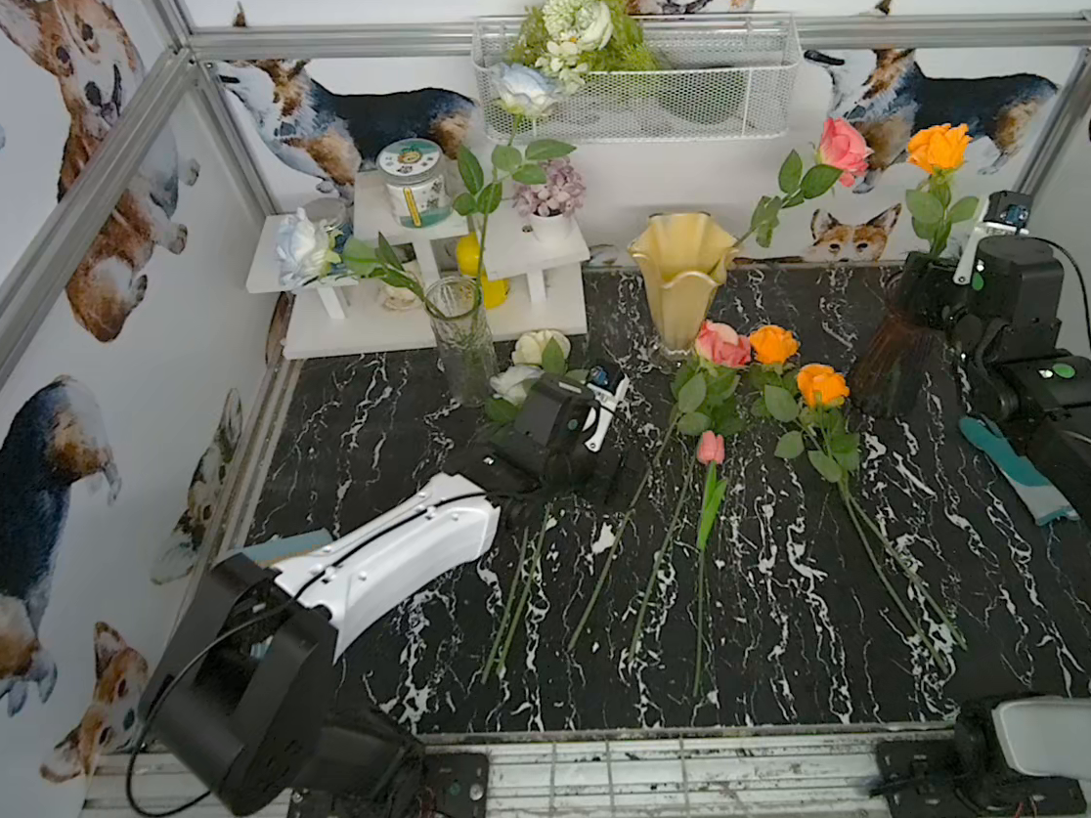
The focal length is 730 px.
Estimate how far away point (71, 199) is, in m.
0.73
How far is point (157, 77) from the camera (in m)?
0.88
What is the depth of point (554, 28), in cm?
82.9
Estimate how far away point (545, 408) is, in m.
0.66
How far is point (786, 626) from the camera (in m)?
0.86
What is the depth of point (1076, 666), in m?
0.83
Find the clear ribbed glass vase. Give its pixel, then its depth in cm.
(463, 337), 96.9 cm
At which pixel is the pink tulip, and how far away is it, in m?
(712, 447), 0.988 m
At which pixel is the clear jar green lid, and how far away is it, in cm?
(418, 193), 93.1 cm
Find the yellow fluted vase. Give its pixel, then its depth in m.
(682, 260), 1.032 m
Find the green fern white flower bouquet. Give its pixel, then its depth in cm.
(585, 27), 79.0 cm
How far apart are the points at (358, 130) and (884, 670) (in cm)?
98.8
